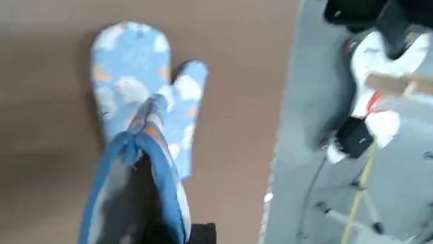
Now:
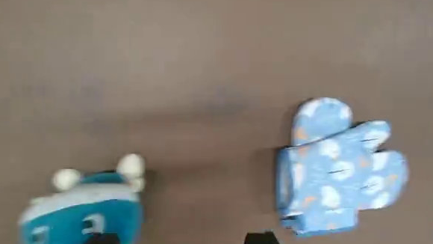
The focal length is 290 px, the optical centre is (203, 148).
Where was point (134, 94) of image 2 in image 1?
out of view
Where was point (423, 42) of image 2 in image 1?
out of view
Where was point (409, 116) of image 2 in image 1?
[240, 48]
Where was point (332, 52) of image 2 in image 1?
out of view
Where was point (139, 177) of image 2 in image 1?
out of view
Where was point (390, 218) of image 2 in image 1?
[227, 161]
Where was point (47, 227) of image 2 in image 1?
out of view
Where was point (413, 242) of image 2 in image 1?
[251, 179]
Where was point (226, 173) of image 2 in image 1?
[1, 134]
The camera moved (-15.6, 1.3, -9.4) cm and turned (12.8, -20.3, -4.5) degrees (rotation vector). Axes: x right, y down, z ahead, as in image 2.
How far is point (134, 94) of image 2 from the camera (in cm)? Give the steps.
Match in image 1: out of view, so can't triangulate
Depth by eye ≈ 45.9 cm
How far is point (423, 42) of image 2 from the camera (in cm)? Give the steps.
Match in image 1: out of view, so can't triangulate
Depth by eye ≈ 52.1 cm
